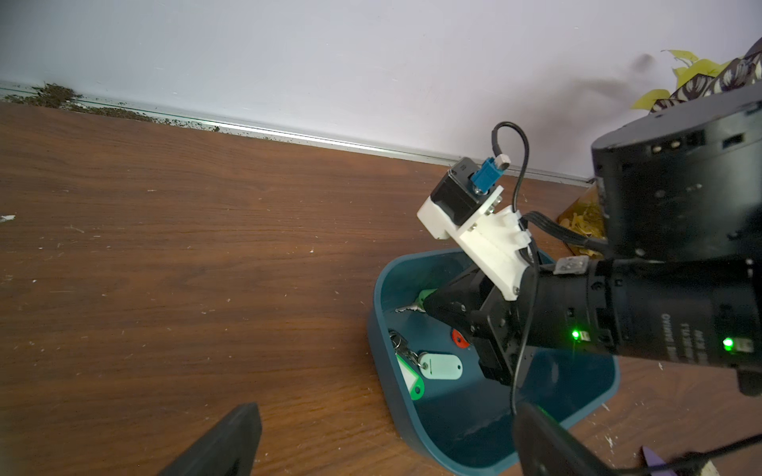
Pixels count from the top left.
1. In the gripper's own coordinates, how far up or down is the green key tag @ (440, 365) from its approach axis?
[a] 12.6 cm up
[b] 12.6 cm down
b
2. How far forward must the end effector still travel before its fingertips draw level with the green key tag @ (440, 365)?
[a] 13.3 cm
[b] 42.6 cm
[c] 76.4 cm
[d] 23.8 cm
a
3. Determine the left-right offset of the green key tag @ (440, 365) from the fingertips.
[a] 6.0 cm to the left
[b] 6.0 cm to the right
b
